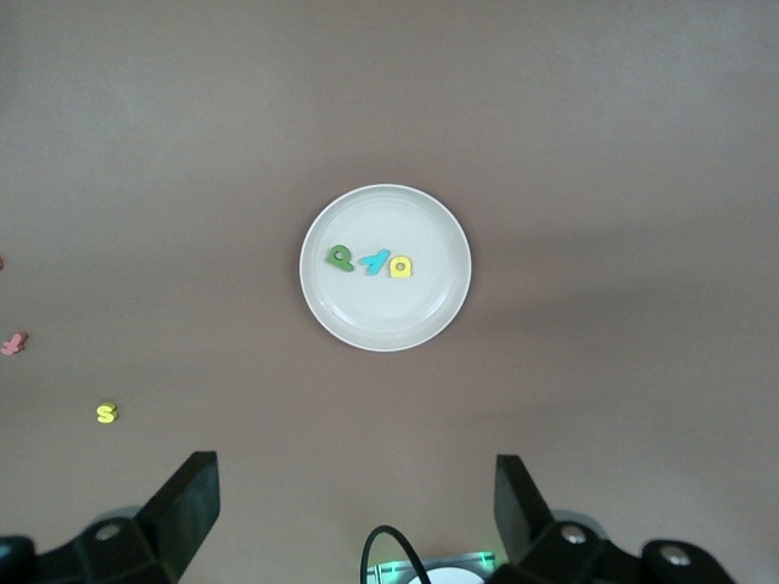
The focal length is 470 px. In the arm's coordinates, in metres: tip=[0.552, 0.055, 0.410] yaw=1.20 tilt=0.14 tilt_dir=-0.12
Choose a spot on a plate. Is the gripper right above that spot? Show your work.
Plate: at (385, 256)
Spot straight below the gripper: (367, 260)
Gap right in the picture ≈ 0.021 m
Gap up in the picture ≈ 0.004 m
Picture right, in the arm's axes = (cos(yaw), sin(yaw)) = (cos(1.20), sin(1.20)) = (0.362, 0.932)
Picture up, in the arm's axes = (-sin(yaw), cos(yaw)) = (-0.932, 0.362)
Move = gap right × picture right + gap up × picture up = 0.021 × (0.362, 0.932) + 0.004 × (-0.932, 0.362) = (0.004, 0.021) m
New position = tip + move = (0.552, 0.055) + (0.004, 0.021) = (0.556, 0.076) m
Length of the move = √(0.004² + 0.021²) = 0.021 m
Lined up (within 0.02 m)? 0.021 ≥ 0.02, so no
